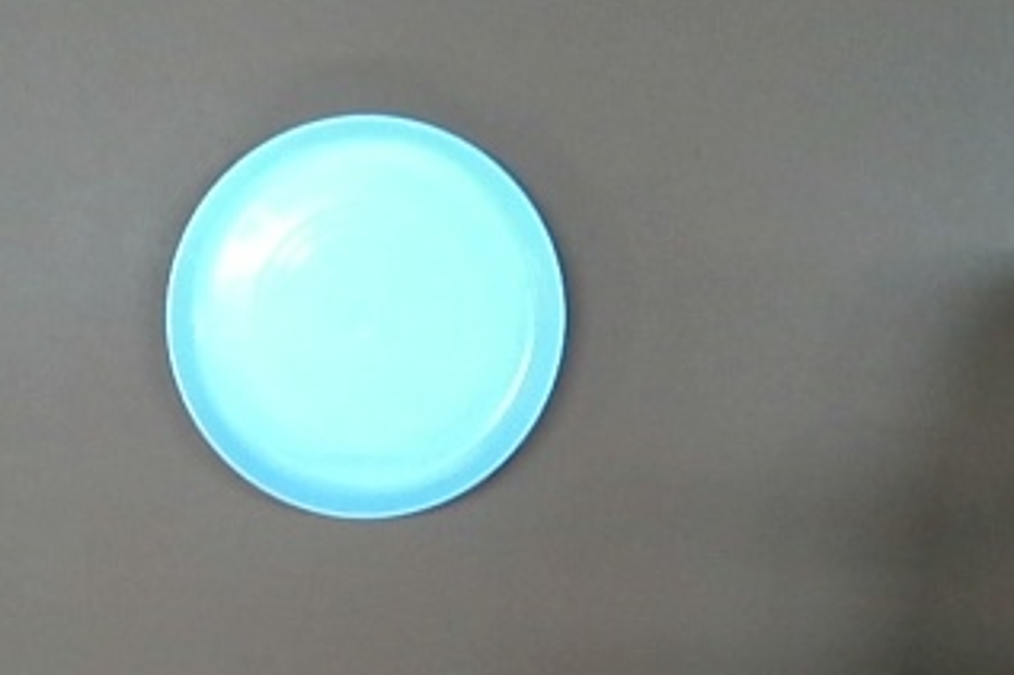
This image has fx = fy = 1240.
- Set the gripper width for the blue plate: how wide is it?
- approx. 0.185 metres
